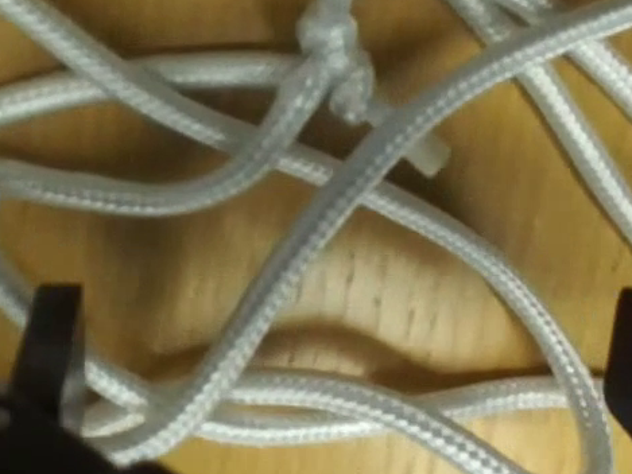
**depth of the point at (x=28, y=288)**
0.169 m.

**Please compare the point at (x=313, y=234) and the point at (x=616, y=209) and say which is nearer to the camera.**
The point at (x=313, y=234).

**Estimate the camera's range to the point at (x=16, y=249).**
0.170 m.

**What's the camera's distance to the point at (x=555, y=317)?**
0.205 m.

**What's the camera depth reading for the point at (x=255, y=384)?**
0.182 m.

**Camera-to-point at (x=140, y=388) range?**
0.173 m.

